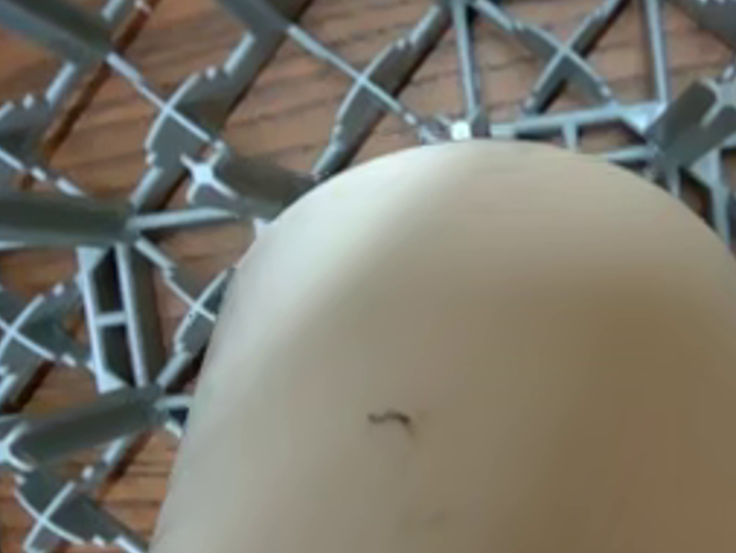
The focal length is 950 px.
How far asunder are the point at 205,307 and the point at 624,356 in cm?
19.1

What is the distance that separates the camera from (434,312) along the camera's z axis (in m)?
0.08

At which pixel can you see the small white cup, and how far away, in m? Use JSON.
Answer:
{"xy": [484, 519], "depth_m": 0.070}

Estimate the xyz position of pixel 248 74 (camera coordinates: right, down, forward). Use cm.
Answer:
(-3.2, -5.5, 27.3)

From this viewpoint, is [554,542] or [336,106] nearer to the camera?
[554,542]

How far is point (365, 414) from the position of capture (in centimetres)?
7.8

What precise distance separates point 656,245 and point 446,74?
18.2 cm

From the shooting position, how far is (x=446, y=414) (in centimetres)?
7.6

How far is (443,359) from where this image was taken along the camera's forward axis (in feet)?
0.26

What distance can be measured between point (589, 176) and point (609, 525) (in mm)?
40

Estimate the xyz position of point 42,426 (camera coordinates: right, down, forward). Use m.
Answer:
(-0.069, 0.033, 0.208)

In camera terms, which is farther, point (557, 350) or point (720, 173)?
point (720, 173)

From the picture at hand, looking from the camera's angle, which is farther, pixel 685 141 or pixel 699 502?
pixel 685 141

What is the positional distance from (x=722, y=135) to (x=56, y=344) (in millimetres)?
190

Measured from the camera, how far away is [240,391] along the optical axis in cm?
8.8

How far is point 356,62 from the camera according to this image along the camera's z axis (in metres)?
0.27

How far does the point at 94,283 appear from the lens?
27.8 cm

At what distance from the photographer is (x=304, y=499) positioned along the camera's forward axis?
75 millimetres
